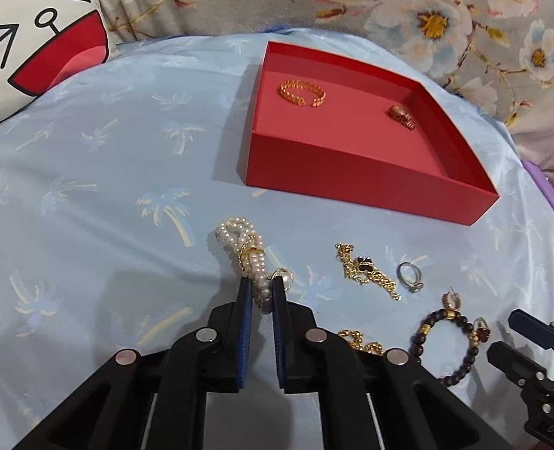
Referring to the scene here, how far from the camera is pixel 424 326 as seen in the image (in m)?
0.14

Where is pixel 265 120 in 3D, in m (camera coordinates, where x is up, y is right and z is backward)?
(0.105, -0.011, -0.253)

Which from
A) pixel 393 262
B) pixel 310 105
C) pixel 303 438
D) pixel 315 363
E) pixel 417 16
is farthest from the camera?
pixel 417 16

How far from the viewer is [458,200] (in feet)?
0.64

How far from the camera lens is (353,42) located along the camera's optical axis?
37.7 centimetres

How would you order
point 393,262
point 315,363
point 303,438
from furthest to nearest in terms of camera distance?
point 393,262
point 303,438
point 315,363

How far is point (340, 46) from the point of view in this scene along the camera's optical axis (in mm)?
373

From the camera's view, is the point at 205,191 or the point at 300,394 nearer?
the point at 300,394

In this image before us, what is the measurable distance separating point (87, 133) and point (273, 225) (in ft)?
0.68

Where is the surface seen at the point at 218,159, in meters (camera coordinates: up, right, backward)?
(0.054, -0.048, -0.209)

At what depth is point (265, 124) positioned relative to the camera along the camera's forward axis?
0.25 m

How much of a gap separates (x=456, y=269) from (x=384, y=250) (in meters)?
0.08

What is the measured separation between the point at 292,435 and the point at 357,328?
71 mm

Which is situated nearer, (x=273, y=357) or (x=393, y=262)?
(x=273, y=357)

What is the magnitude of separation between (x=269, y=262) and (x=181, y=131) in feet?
0.51

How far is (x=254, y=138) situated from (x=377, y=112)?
9.46 inches

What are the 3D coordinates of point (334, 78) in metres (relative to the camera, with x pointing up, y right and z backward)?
(0.212, 0.086, -0.336)

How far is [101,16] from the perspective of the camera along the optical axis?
257 mm

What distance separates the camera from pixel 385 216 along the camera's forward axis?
0.673 feet

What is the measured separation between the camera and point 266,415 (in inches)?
4.02

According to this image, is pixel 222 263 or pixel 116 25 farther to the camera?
pixel 116 25

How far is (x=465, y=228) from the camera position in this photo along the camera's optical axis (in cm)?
22.3

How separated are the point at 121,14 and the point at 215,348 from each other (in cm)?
57.2
